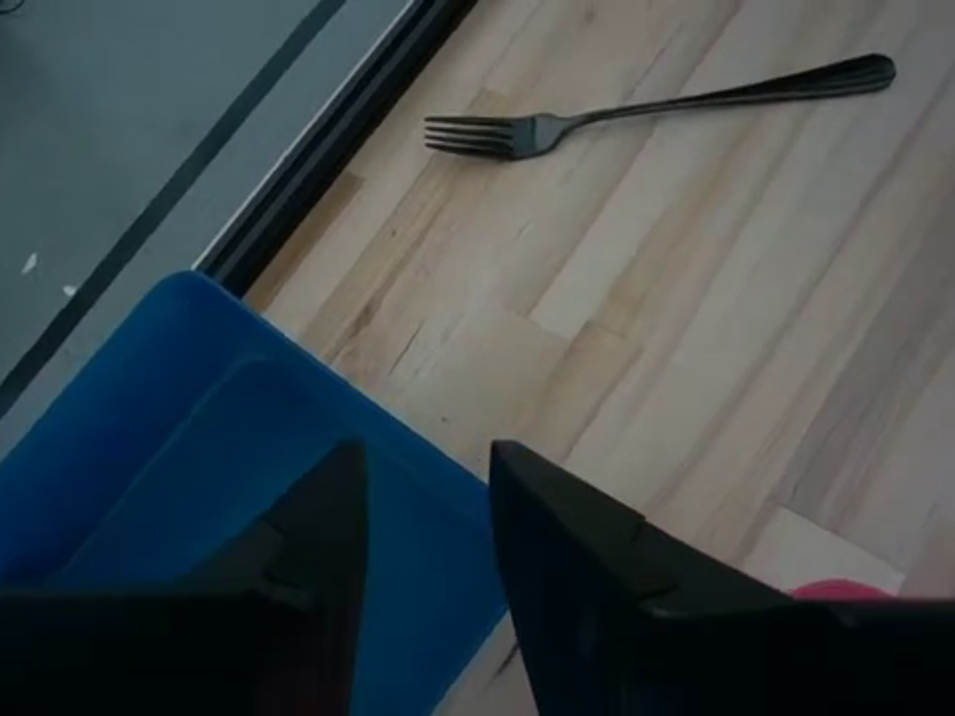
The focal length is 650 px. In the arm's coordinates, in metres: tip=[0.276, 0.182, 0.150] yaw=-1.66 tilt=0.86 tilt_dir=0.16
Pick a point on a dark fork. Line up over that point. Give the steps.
Dark fork: at (494, 138)
Where the gripper would land: (531, 596)
Gap right in the image ≈ 0.007 m (as if seen from straight overhead; perspective puts the point's pixel left of the landing spot)
Gap up in the image ≈ 0.214 m
Image right, in the arm's axes = (cos(yaw), sin(yaw)) = (cos(-1.66), sin(-1.66)) = (-0.089, -0.996)
Image up, in the arm's axes = (-sin(yaw), cos(yaw)) = (0.996, -0.089)
Move = gap right × image right + gap up × image up = 0.007 × (-0.089, -0.996) + 0.214 × (0.996, -0.089) = (0.213, -0.026) m
New position = tip + move = (0.276, 0.182) + (0.213, -0.026) = (0.489, 0.156) m
Distance to move = √(0.213² + (-0.026)²) = 0.215 m
Lined up to begin with (within 0.02 m)? 0.215 ≥ 0.02, so no
